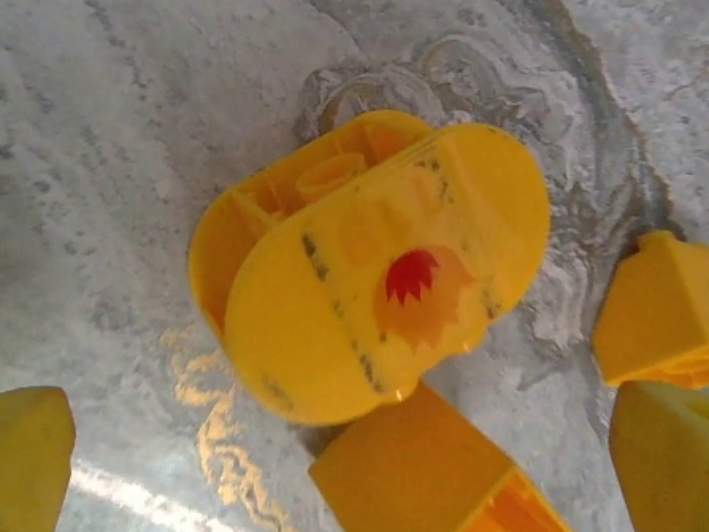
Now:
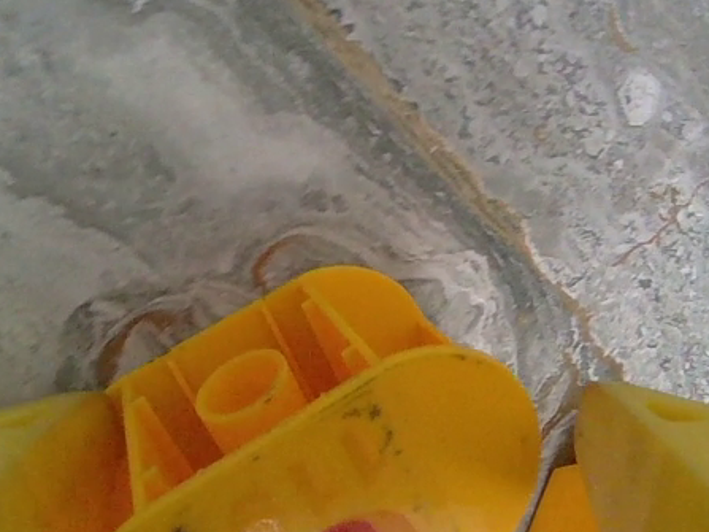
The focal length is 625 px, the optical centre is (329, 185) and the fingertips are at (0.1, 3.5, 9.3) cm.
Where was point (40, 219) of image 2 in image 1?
[295, 2]
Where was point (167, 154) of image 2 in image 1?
out of view
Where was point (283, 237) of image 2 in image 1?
[444, 40]
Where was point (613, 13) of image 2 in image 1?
out of view
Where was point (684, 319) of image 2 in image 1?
out of view
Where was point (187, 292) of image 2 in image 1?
[381, 73]
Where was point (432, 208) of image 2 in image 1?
[541, 34]
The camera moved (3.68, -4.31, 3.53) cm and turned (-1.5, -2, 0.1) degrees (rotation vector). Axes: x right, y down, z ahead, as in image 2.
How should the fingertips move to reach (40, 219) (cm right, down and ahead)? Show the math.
Same point in image 1: (295, 2)
Lens distortion: small
Corrected for the turn = (295, 2) rotated by (1.5, 2, -0.1) degrees = (316, -16)
Disparity in x = 316 − 40 = 276 px
Pixels from centre = 316 − 329 = -13 px
Depth = (focal length × move right − pixels from centre × move ahead) ÷ disparity = (625 × 3.68 − (-13) × 3.53) ÷ 276 = (2300 − (-45.89)) ÷ 276 = 2345.89 ÷ 276 = 8.5 cm
Right of the camera = (x − centre x) × depth ÷ focal length = (40 − 329) × 8.5 ÷ 625 = -3.9 cm
Down from the camera = (y − centre y) × depth ÷ focal length = (219 − 185) × 8.5 ÷ 625 = 0.5 cm
Offset = (right, down, depth) − fingertips = (-3.9, 0.5, 8.5) − (0.1, 3.5, 9.3) = (-4.0, -3.0, -0.8) cm
Would closing now pinch that exact spot? no
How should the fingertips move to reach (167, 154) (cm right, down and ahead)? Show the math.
Same point in image 1: out of view, so can't triangulate
Depth ≈ 8.9 cm
Right of the camera = (x − centre x) × depth ÷ focal length = (167 − 329) × 8.9 ÷ 625 = -2.3 cm
Down from the camera = (y − centre y) × depth ÷ focal length = (154 − 185) × 8.9 ÷ 625 = -0.4 cm
Offset = (right, down, depth) − fingertips = (-2.3, -0.4, 8.9) − (0.1, 3.5, 9.3) = (-2.4, -3.9, -0.4) cm
Would closing now pinch that exact spot? no
